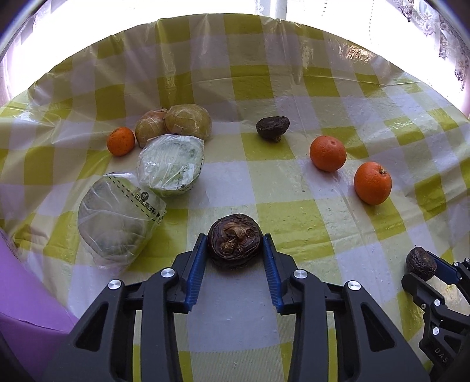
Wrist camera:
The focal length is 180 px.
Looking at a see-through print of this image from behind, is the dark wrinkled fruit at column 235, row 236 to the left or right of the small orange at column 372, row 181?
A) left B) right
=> B) right
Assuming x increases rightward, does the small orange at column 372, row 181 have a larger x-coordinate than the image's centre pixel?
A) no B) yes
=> B) yes
